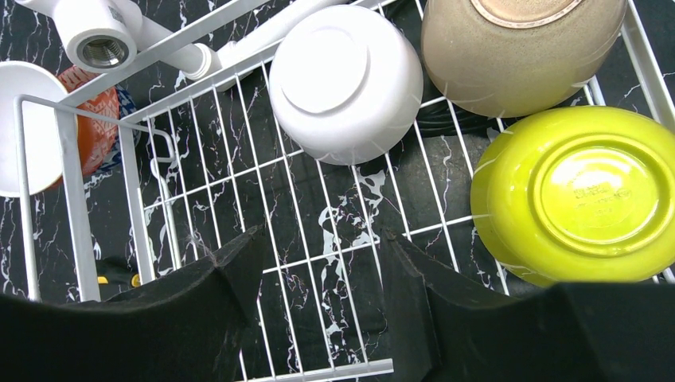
Input: Please indicate whether the robot's gripper is to the left or right of the dish rack located at <207, 25> in the image.
Output: right
Input: Imagine someone sliding the yellow-green bowl located at <572, 187> over to the dish rack located at <207, 25>. Right or left, in the image?
Output: left
Input: Considering only the image's vertical axis, to reach the dish rack located at <207, 25>, which way does the yellow-green bowl located at <572, 187> need to move?
Output: up
